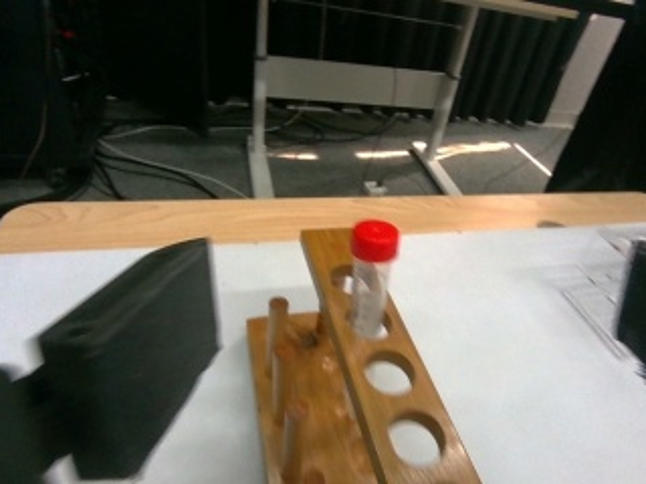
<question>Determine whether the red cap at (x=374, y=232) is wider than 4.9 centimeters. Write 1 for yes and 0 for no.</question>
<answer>0</answer>
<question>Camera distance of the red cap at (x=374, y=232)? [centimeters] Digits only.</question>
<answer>18.7</answer>
